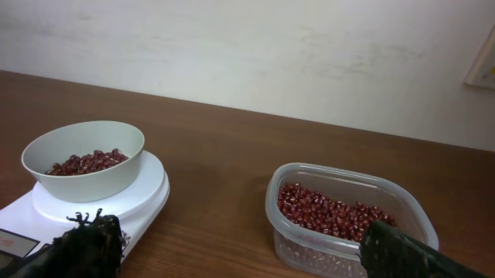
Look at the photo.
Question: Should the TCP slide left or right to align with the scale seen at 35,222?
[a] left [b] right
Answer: a

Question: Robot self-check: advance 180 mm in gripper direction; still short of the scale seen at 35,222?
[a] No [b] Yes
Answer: a

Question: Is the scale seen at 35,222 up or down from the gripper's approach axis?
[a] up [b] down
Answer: b

